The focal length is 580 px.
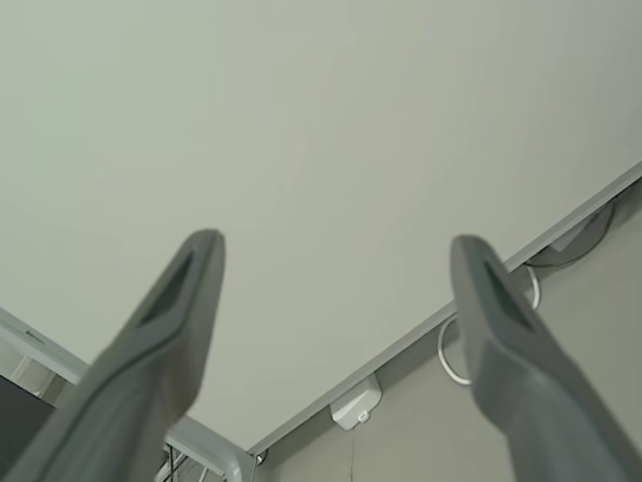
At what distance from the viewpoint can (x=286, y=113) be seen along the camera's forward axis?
719 millimetres

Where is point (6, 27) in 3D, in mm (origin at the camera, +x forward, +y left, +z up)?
(679, 376, 254)

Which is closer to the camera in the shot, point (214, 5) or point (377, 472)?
point (214, 5)

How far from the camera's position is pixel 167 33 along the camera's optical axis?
2.209 feet

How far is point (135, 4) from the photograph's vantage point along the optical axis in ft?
2.15

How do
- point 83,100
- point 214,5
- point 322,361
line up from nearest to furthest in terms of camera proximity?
point 214,5 < point 83,100 < point 322,361

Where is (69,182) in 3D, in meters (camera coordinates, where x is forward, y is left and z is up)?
(0.785, 0.342, 0.079)

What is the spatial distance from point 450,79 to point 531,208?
21.8cm

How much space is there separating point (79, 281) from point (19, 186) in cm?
16.7

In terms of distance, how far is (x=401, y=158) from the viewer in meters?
0.74

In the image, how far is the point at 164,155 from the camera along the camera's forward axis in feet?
2.48

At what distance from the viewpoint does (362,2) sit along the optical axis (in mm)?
644

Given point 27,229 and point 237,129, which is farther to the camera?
point 27,229

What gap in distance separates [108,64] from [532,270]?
0.66 metres

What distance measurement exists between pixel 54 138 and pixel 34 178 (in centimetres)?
7.1

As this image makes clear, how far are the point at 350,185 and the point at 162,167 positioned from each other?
0.25 meters

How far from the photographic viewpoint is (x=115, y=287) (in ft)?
2.88

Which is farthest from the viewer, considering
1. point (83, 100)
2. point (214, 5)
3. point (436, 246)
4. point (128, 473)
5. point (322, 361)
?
point (322, 361)

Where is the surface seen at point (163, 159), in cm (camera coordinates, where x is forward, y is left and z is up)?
(75.9, 20.9, 10.8)

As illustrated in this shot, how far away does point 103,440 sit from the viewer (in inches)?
2.73

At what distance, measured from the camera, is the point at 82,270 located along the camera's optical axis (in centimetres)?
86.2

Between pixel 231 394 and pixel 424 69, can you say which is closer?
pixel 424 69

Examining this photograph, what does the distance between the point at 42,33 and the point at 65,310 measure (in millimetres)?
427
